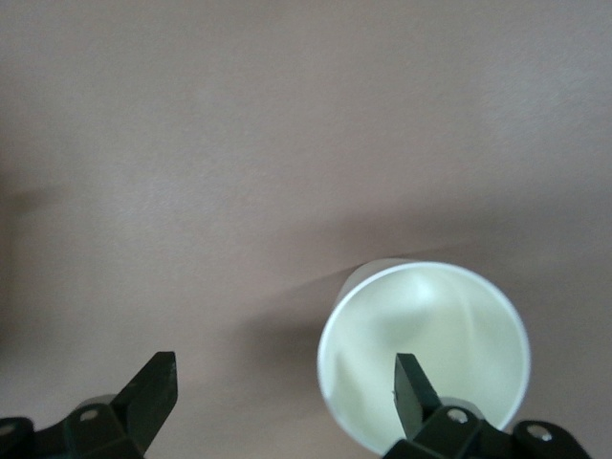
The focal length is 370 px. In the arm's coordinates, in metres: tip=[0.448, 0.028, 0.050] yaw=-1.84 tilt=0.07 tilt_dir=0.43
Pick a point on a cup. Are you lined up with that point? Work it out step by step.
Cup: at (436, 311)
Where the gripper would land: (296, 334)
Error right in the image ≈ 0.081 m
Error up in the image ≈ 0.014 m
Image right, in the arm's axes = (cos(yaw), sin(yaw)) = (cos(-1.84), sin(-1.84)) = (-0.266, -0.964)
Image up, in the arm's axes = (-sin(yaw), cos(yaw)) = (0.964, -0.266)
Move = error right × image right + error up × image up = 0.081 × (-0.266, -0.964) + 0.014 × (0.964, -0.266) = (-0.008, -0.082) m
Goal = tip + move = (0.448, 0.028) + (-0.008, -0.082) = (0.440, -0.054) m
Length of the move = √((-0.008)² + (-0.082)²) = 0.082 m
Lined up (within 0.02 m)? 0.082 ≥ 0.02, so no
